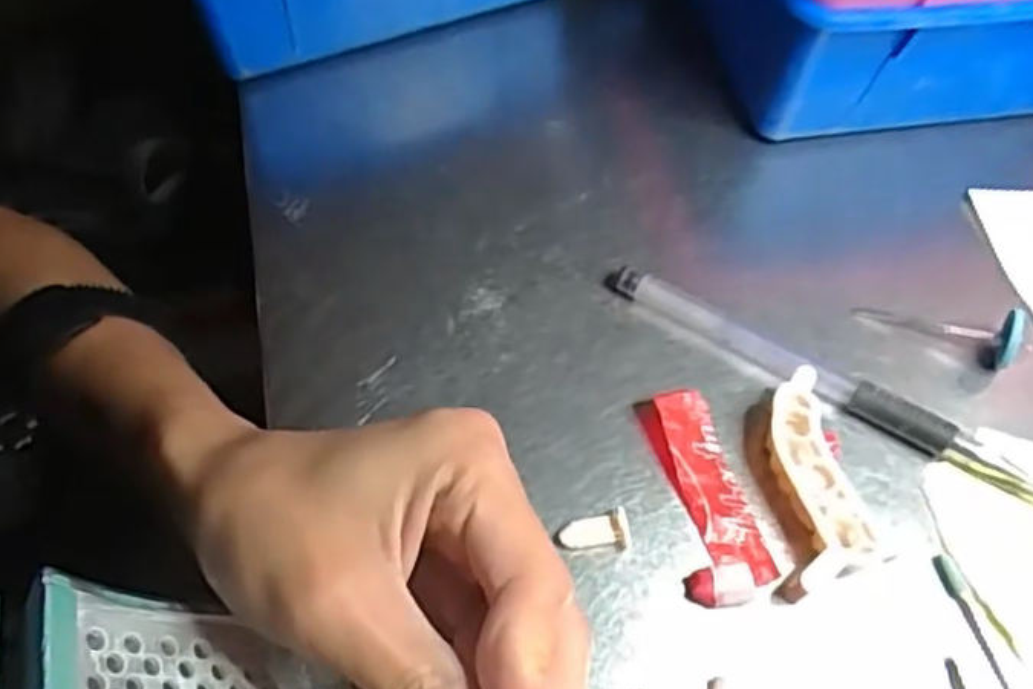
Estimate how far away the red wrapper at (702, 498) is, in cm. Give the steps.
Edges: (651, 397), (740, 604)
Actual size across the line of sight ≈ 6.7 cm
Size in the image = √((740 - 651)² + (604 - 397)²) = 225 px
Focal length ≈ 910 px
Distance from the camera = focal length · actual size / size in the image = 910 · 6.7 / 225 = 27.1 cm
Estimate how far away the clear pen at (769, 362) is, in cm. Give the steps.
Edges: (608, 274), (974, 456)
Actual size across the line of sight ≈ 13.2 cm
Size in the image = √((974 - 608)² + (456 - 274)²) = 409 px
Distance from the camera = focal length · actual size / size in the image = 910 · 13.2 / 409 = 29.4 cm
